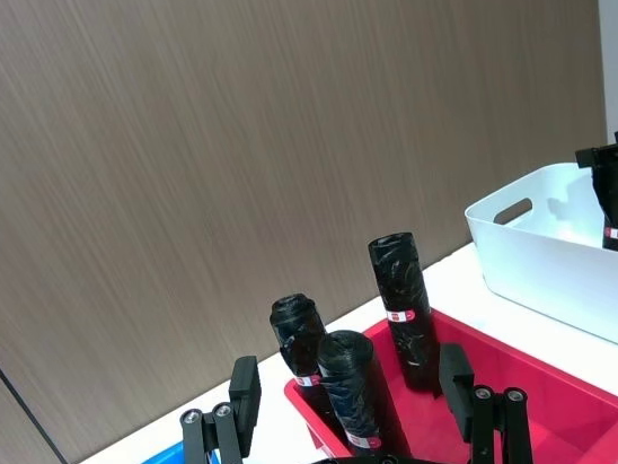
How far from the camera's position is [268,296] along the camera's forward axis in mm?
597

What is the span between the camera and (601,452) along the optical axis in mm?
277

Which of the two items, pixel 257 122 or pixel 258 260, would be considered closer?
pixel 257 122

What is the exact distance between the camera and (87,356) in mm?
519

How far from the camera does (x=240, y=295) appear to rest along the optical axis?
1.903 ft

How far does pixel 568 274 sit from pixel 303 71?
0.38m

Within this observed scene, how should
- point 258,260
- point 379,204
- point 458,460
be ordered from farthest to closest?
point 379,204
point 258,260
point 458,460

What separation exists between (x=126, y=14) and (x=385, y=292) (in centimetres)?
39.2

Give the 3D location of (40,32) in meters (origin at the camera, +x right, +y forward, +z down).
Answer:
(-0.264, 0.439, -0.196)

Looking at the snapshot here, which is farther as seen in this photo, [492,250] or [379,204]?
[379,204]

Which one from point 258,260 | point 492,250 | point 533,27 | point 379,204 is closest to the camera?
point 492,250

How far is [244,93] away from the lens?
1.735ft

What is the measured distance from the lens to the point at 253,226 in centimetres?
56.8

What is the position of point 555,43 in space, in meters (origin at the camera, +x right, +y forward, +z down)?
(0.413, 0.710, -0.316)

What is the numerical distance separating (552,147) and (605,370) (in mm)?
468

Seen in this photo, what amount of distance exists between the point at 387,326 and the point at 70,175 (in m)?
0.37

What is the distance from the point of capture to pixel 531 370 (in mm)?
363

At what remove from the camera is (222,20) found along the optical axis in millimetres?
502

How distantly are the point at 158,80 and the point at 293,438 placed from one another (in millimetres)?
410

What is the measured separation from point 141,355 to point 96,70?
0.33m

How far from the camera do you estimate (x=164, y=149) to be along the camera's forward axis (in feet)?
1.66

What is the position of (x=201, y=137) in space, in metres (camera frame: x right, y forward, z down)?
(-0.125, 0.520, -0.110)

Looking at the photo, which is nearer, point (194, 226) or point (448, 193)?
point (194, 226)
